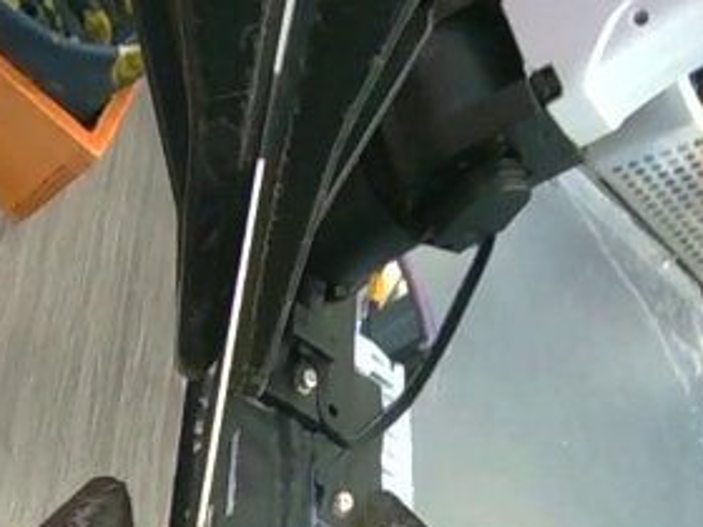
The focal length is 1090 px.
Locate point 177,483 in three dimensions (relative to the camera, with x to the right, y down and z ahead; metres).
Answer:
(-0.065, 0.082, 0.395)

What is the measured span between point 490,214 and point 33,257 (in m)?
0.179

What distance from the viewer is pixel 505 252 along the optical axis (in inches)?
27.98

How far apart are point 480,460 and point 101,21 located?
0.300 m

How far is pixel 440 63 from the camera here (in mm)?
437

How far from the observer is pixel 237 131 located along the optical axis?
14.6cm

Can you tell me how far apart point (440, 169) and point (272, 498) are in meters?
0.146

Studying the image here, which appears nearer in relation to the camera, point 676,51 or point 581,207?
point 676,51

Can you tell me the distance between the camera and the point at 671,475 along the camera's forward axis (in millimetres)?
756

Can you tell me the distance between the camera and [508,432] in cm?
60.6

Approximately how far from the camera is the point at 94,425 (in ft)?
1.232

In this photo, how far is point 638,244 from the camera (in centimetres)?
91.7

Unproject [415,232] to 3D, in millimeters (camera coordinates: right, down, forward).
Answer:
(26, -12, 466)

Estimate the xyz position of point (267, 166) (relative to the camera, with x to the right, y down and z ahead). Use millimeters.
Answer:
(-12, -13, 149)

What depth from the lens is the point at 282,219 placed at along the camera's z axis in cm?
15.2

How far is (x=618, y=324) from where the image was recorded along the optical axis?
807 millimetres

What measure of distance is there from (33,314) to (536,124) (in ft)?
0.648

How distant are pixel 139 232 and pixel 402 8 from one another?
0.318 meters

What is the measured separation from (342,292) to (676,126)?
1.403 ft
